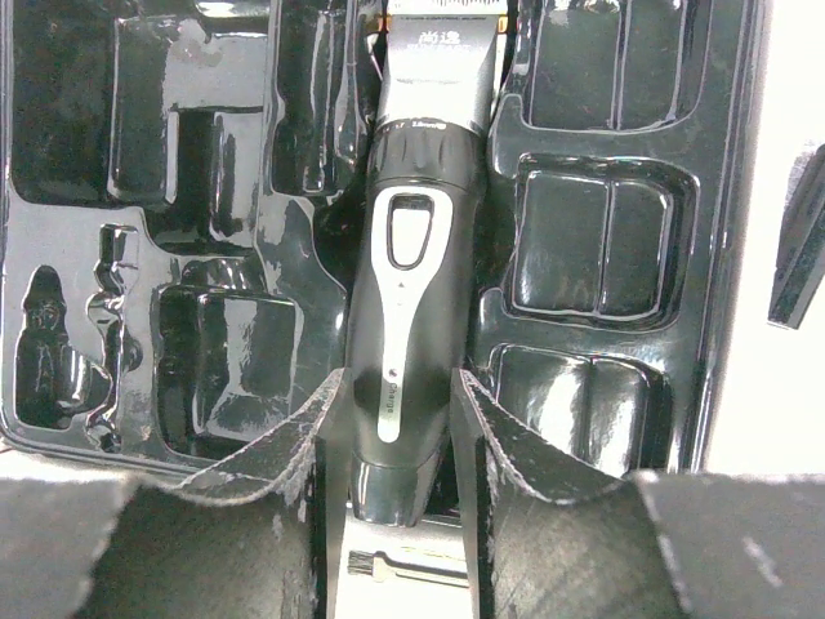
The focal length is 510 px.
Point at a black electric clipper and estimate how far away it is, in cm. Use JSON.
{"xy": [445, 44], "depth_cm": 16.3}
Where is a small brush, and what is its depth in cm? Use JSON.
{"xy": [362, 564], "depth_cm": 23.0}
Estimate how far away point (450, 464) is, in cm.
16.9
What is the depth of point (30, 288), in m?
0.190
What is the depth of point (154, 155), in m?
0.215
